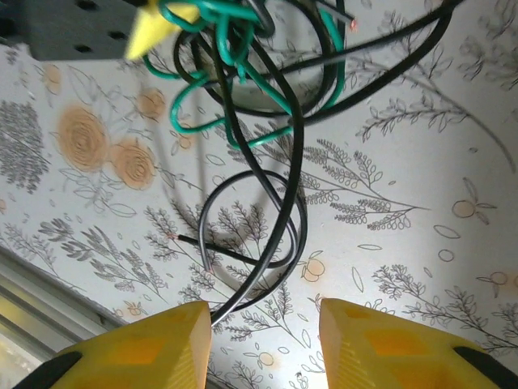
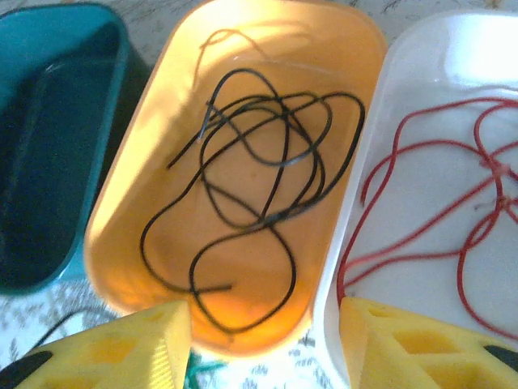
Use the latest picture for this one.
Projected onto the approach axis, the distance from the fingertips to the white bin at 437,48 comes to 16.7 cm.
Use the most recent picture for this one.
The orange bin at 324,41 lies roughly 22.1 cm from the fingertips.
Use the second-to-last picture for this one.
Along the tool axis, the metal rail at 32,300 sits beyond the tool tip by 12.4 cm.
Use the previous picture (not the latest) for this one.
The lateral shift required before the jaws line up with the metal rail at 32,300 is 18.4 cm to the left.
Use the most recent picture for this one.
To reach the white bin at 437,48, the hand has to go right.
